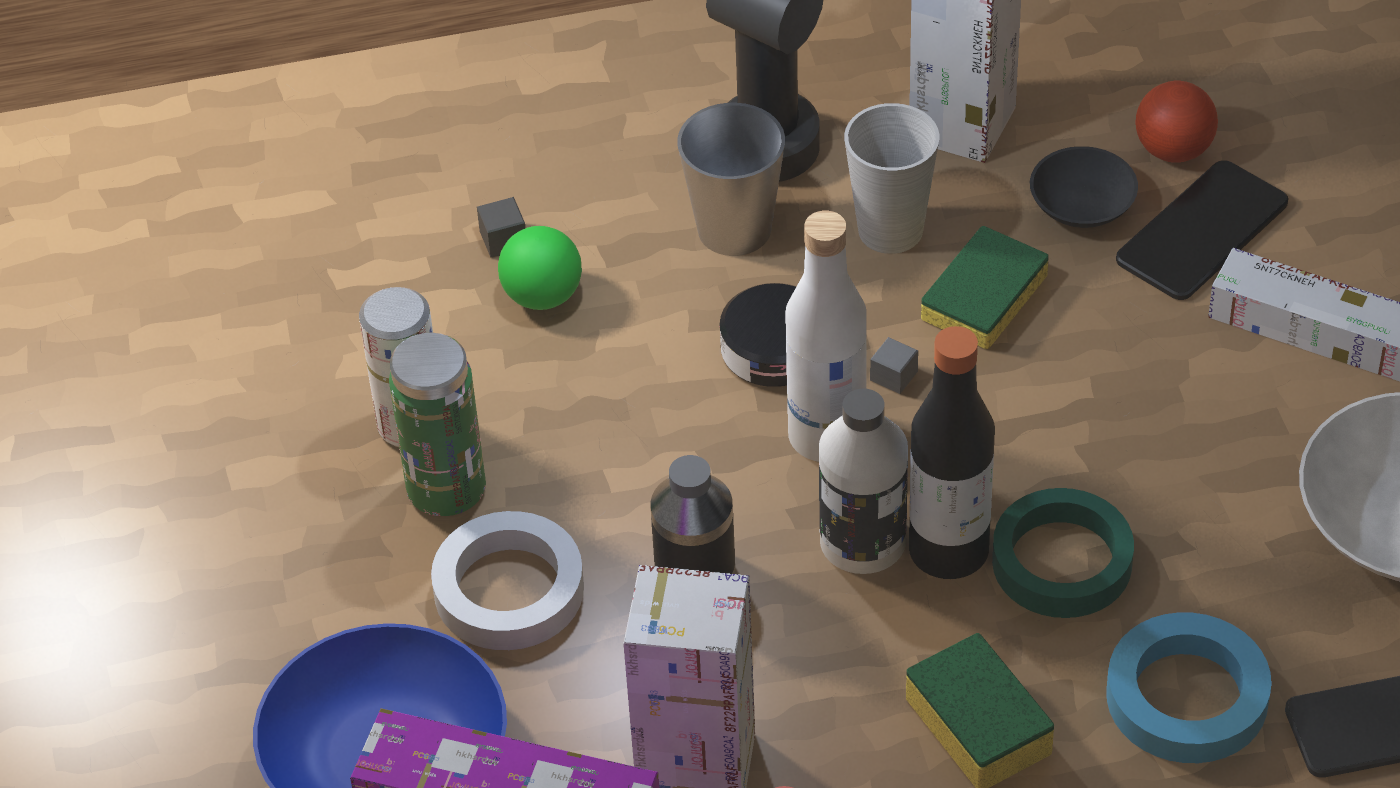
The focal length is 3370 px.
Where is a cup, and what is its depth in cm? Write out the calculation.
Location: (732, 174)
Opposite edges: (731, 103), (731, 255)
Span in the image = 255 - 103 = 152 px
True span ≈ 12.2 cm
Distance = focal length * true span / span in the image = 3370 * 12.2 / 152 = 270.5 cm
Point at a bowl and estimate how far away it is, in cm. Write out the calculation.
Location: (349, 694)
Opposite edges: (253, 740), (485, 663)
Span in the image = sqrt((485 - 253)^2 + (740 - 663)^2) = 244 px
True span ≈ 17.4 cm
Distance = focal length * true span / span in the image = 3370 * 17.4 / 244 = 240.3 cm
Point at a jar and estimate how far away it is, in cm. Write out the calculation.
Location: (437, 424)
Opposite edges: (397, 430), (477, 418)
Span in the image = sqrt((477 - 397)^2 + (430 - 418)^2) = 81 px
True span ≈ 6.0 cm
Distance = focal length * true span / span in the image = 3370 * 6.0 / 81 = 249.6 cm
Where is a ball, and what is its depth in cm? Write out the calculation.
Location: (539, 267)
Opposite edges: (498, 268), (581, 268)
Span in the image = 581 - 498 = 83 px
True span ≈ 6.5 cm
Distance = focal length * true span / span in the image = 3370 * 6.5 / 83 = 263.9 cm
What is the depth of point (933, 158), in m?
2.65
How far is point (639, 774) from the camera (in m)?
2.06
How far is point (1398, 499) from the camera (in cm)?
253.3
